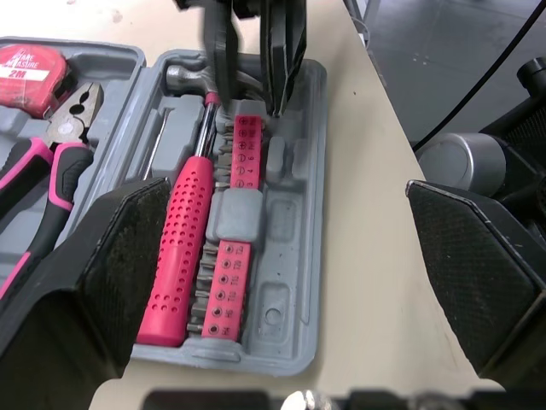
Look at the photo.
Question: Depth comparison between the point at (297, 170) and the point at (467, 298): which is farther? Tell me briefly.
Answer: The point at (297, 170) lies farther out.

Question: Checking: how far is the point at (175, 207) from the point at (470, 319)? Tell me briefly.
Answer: 5.5 in

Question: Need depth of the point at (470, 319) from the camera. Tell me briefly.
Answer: Maybe 2.8 in.

